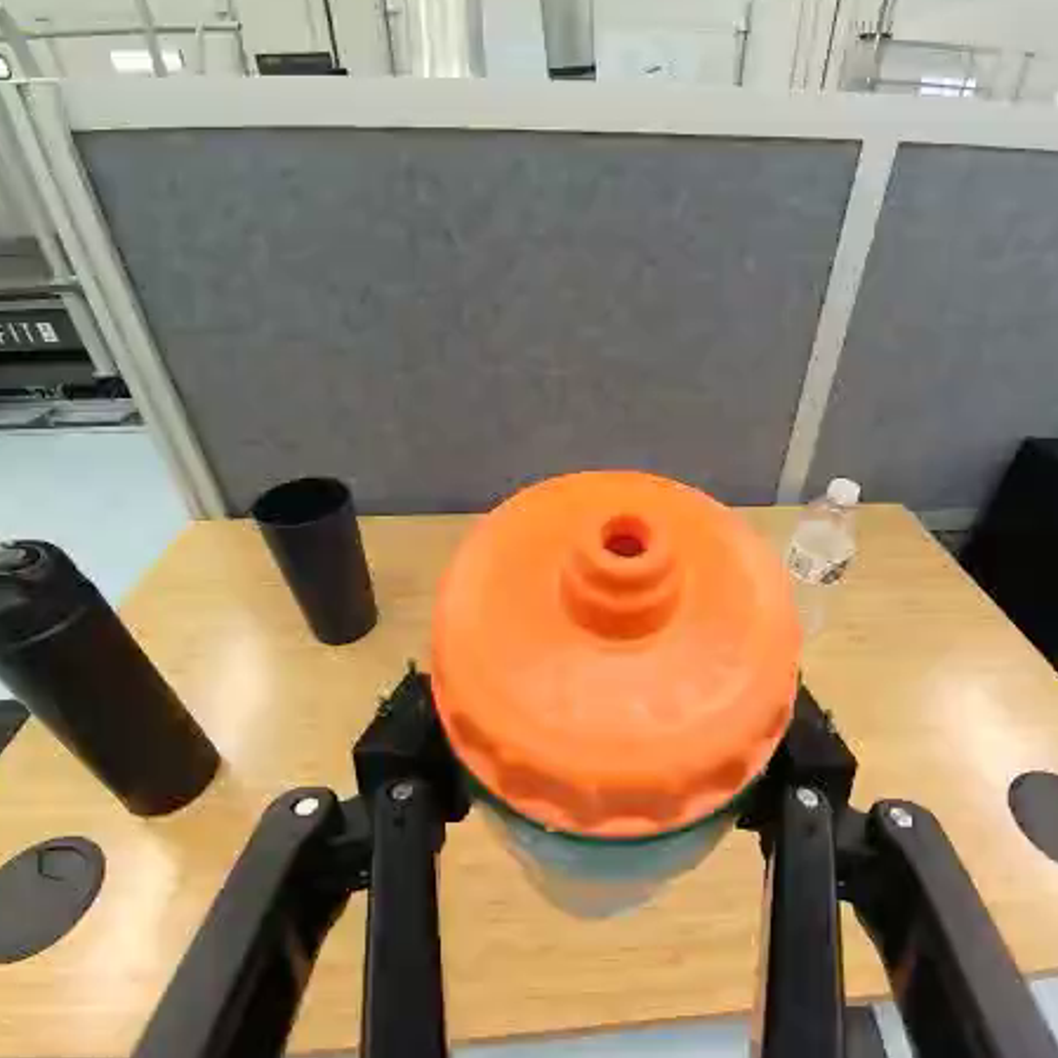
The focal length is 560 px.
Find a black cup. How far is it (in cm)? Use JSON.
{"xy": [316, 571], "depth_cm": 54.5}
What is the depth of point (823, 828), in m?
0.116
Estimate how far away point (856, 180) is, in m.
0.629
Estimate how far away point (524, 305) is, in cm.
68.3
